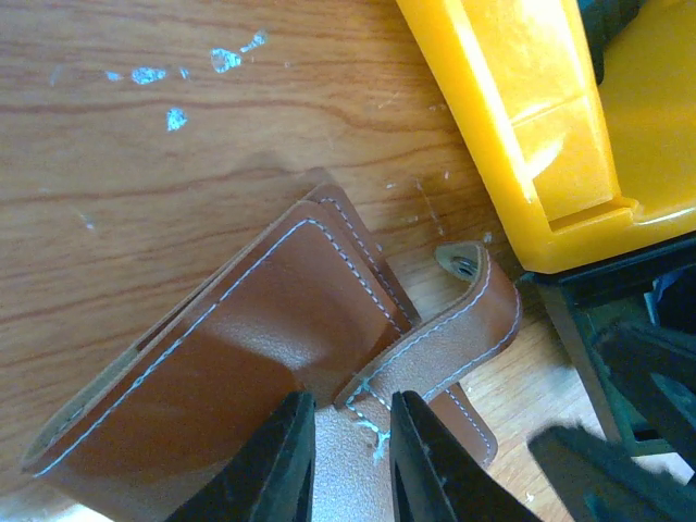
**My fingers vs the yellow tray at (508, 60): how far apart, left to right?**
3.1cm to the right.

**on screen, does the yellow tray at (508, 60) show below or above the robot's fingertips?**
Above.

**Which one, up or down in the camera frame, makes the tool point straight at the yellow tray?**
Up.

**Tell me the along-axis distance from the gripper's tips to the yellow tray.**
2.2cm.

